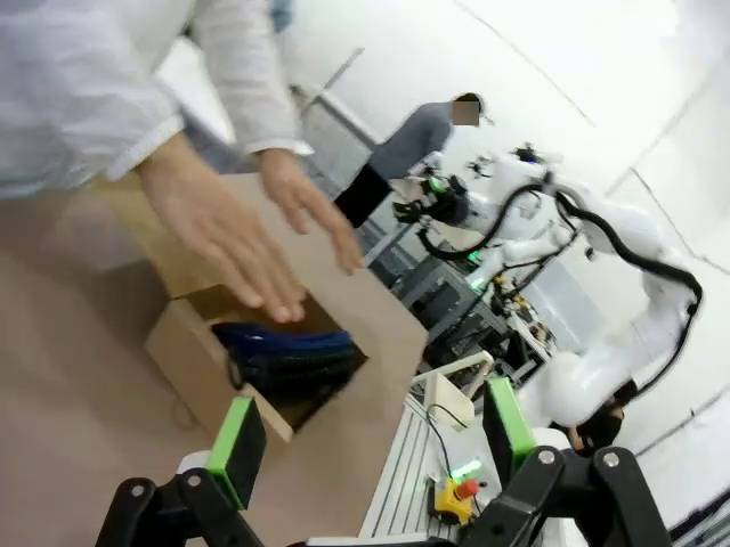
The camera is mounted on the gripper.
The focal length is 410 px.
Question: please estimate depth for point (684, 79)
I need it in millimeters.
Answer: 2887 mm

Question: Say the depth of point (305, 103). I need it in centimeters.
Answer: 359.1 cm

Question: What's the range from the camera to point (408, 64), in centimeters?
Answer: 368.9 cm

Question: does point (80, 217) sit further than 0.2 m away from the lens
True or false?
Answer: True

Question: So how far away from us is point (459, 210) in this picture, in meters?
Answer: 0.816 m

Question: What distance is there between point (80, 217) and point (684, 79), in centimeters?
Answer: 472.3 cm

